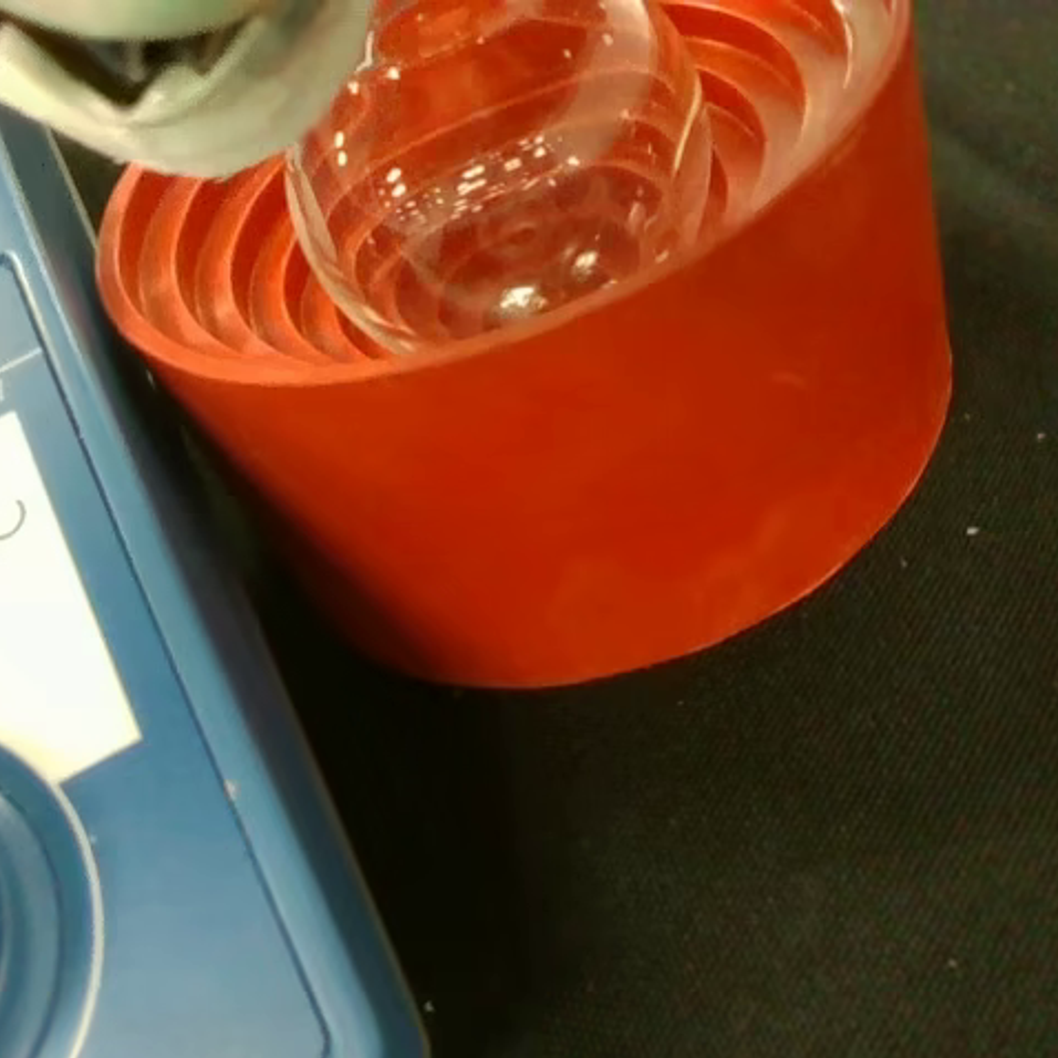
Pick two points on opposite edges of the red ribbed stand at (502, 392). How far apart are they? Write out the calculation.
True span ≈ 8.2 cm
Edges: (227, 454), (942, 294)
Span in pixels = √((942 - 227)² + (454 - 294)²) = 733 px
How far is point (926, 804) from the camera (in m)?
0.130
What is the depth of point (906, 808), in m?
0.130
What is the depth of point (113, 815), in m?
0.114
